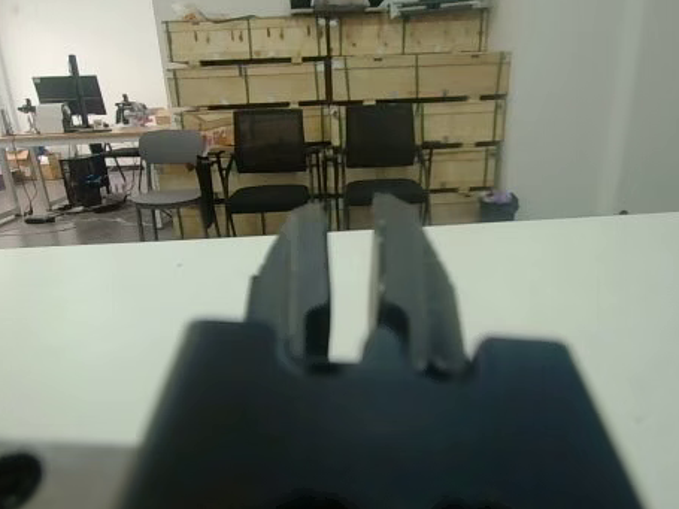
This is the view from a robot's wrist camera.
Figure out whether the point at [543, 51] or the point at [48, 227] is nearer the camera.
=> The point at [543, 51].
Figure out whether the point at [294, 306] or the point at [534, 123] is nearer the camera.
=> The point at [294, 306].
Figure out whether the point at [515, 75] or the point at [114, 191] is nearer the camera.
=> The point at [515, 75].
